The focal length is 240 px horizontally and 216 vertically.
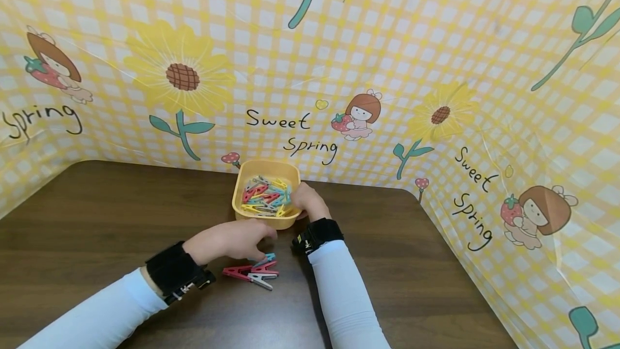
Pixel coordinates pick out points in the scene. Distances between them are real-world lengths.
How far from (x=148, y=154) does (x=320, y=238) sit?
1.694 feet

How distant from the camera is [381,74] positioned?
550 mm

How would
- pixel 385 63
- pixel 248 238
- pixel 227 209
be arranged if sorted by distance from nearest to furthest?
1. pixel 248 238
2. pixel 385 63
3. pixel 227 209

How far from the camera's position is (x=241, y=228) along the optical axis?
0.393 metres

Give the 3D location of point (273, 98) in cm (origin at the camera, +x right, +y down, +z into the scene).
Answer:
(-8.2, -19.0, 53.9)

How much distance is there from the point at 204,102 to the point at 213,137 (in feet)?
0.358

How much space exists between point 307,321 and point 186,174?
0.528m

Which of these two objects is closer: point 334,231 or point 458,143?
point 334,231

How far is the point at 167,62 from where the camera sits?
44.5 centimetres

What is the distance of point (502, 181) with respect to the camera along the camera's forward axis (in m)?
0.507

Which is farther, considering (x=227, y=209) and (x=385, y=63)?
(x=227, y=209)

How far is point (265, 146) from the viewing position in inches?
26.14

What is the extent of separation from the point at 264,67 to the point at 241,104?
10.6cm

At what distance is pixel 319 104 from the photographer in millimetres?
574

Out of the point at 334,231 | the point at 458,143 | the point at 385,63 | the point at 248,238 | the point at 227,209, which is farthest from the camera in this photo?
the point at 458,143

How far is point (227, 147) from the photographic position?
0.650m

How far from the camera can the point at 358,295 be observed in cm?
41.0

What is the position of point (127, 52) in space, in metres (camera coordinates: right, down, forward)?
(-0.324, -0.241, 0.435)

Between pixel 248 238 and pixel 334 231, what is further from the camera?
pixel 334 231

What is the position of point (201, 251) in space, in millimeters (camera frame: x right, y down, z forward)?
(-155, 121, 346)

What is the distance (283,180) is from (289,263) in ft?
0.942

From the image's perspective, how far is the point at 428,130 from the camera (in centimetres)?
66.5

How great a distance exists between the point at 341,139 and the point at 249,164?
0.276m
